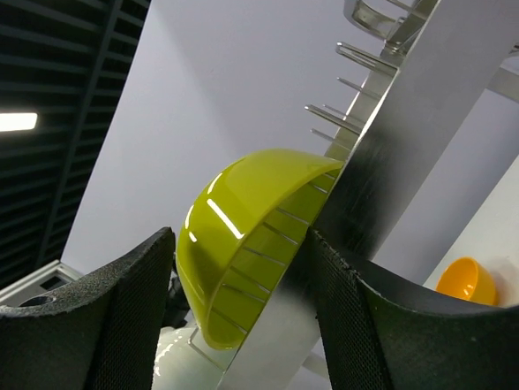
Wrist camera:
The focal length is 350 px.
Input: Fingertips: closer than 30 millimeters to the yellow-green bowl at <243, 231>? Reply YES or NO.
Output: YES.
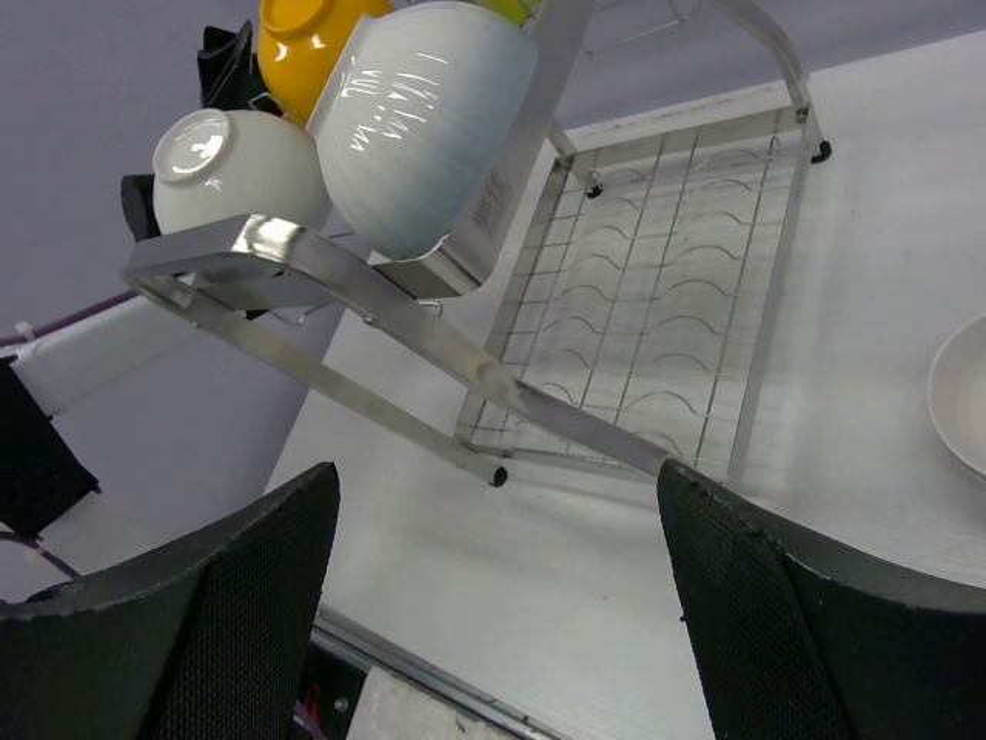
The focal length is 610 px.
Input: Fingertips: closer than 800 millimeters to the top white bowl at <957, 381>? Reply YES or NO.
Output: YES.
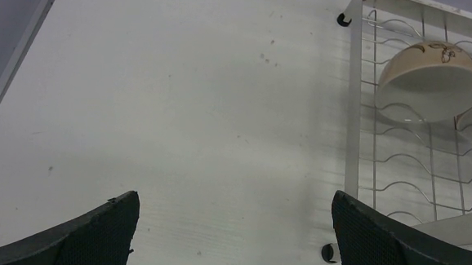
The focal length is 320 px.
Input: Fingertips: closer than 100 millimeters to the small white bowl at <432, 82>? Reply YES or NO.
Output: NO.
